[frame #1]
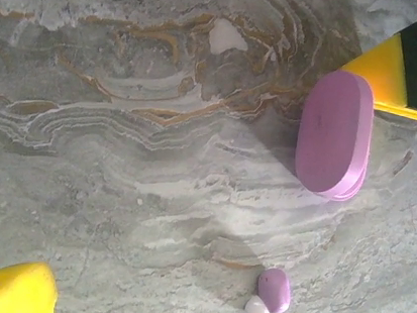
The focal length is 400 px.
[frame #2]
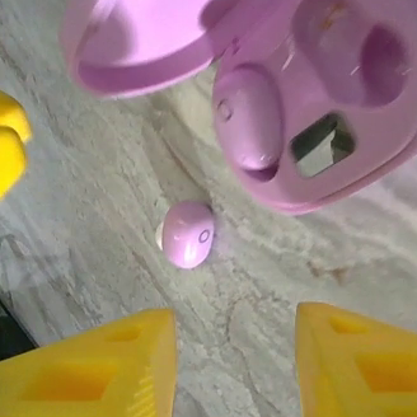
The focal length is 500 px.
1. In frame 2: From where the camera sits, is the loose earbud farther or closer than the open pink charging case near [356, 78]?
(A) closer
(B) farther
B
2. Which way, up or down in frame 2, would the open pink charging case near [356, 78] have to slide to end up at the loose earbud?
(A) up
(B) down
B
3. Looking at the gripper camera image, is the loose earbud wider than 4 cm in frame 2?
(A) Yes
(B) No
B
